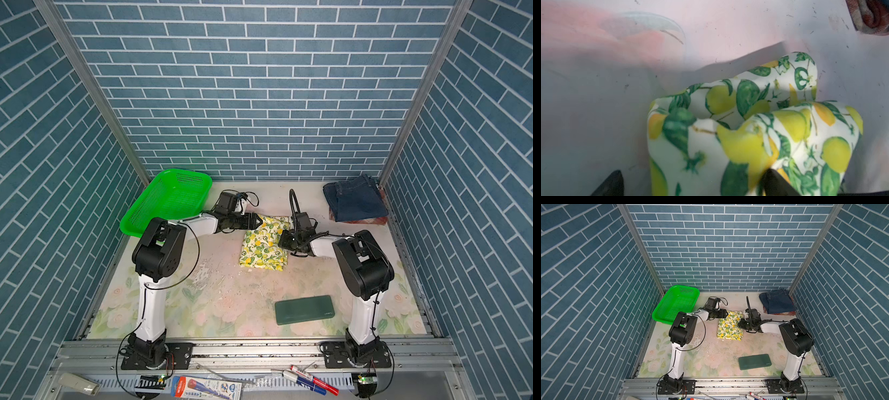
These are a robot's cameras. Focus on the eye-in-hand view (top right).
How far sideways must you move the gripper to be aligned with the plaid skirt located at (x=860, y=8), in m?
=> 0.26 m right, more or less.
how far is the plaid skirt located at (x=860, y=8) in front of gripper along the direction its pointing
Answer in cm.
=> Approximately 22 cm.
